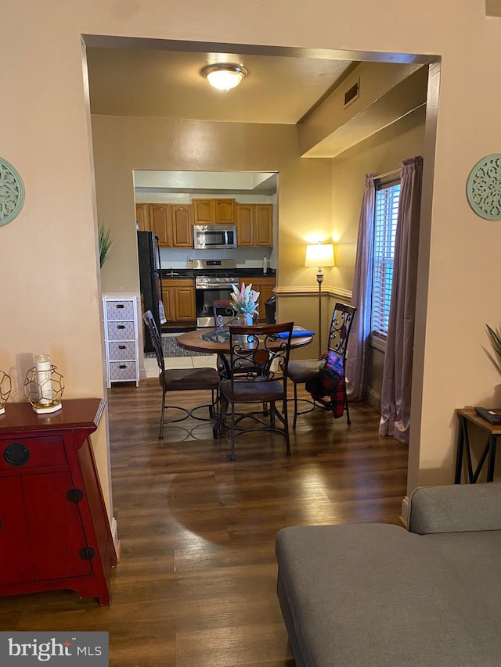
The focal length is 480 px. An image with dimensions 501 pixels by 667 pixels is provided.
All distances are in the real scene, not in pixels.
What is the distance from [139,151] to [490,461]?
14.2 ft

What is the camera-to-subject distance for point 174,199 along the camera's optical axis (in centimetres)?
852

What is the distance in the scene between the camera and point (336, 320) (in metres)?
4.36

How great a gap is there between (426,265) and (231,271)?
6505 millimetres

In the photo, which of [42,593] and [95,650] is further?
[42,593]

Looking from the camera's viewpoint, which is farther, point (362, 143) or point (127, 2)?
point (362, 143)

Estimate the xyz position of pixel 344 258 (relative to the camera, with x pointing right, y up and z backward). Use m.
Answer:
(0.99, 0.80, -5.06)

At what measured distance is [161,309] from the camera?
24.8 feet

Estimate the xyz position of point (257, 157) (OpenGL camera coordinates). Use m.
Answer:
(0.08, 1.90, -5.15)

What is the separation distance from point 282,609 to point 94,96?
13.7 feet

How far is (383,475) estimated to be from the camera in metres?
3.10

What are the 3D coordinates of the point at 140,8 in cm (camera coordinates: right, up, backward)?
(-44, 130, -191)

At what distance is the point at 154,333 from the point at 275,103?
7.93 feet

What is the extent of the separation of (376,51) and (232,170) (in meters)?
3.19

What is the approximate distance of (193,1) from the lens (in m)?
1.93

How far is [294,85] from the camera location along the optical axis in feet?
12.6

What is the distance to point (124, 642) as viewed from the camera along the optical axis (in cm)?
180

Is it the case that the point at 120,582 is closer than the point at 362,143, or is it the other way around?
the point at 120,582

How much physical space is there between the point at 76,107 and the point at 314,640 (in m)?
2.07

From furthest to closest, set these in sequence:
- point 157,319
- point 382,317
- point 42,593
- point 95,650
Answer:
point 157,319 → point 382,317 → point 42,593 → point 95,650

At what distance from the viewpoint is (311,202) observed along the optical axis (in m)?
5.34

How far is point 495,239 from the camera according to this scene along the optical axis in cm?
233

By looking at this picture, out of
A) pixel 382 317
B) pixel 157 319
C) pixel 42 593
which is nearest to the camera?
pixel 42 593
